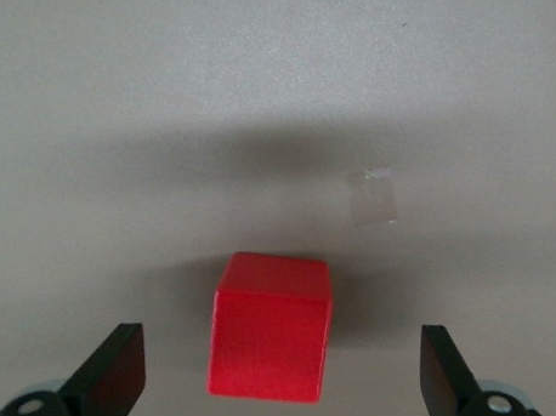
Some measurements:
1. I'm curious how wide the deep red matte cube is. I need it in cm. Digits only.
4.9
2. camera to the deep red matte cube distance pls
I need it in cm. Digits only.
19.7
